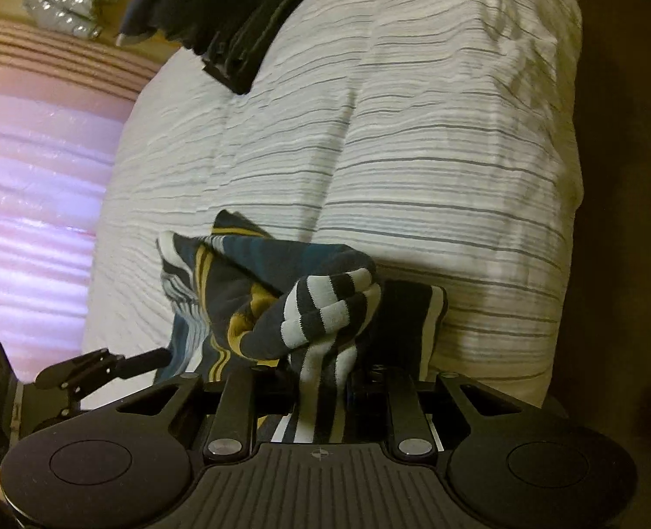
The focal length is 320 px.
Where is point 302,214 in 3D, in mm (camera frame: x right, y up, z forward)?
(-19, 41, 266)

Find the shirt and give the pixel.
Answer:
[321, 305]

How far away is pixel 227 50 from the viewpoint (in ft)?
1.282

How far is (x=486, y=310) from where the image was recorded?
166 mm

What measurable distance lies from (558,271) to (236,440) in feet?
0.657

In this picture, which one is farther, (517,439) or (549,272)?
(549,272)

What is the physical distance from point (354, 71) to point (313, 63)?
67 millimetres

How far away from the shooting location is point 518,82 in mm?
170

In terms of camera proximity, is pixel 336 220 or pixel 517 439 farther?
pixel 336 220

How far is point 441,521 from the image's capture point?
37 millimetres

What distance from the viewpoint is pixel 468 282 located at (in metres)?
0.170

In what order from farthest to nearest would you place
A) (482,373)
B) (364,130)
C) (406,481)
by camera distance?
(364,130) > (482,373) > (406,481)

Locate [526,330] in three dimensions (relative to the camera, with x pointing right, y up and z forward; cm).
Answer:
(11.8, -3.7, 16.3)

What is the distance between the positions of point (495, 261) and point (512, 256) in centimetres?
1.1

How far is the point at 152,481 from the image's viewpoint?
0.135ft

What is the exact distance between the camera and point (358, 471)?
50 millimetres

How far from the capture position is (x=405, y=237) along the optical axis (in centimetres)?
19.3

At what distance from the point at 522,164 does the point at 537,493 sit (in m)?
0.181
